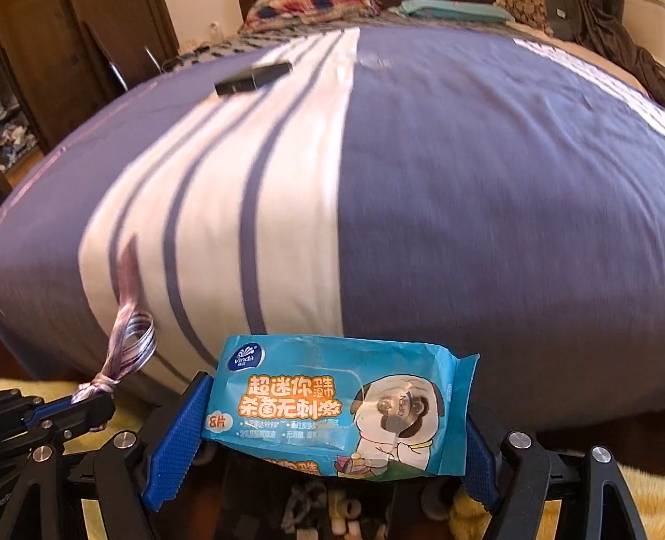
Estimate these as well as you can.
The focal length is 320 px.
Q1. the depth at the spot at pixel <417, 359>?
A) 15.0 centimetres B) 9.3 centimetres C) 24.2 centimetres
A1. B

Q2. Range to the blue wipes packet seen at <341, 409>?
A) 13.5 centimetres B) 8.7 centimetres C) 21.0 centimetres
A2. B

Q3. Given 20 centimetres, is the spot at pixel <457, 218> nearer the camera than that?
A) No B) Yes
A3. B

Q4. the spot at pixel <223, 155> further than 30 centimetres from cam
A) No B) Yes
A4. A

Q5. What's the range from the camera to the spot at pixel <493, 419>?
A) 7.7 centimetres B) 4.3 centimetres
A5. A

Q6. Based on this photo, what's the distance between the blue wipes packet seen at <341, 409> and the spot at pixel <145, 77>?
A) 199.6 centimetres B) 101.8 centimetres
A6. A

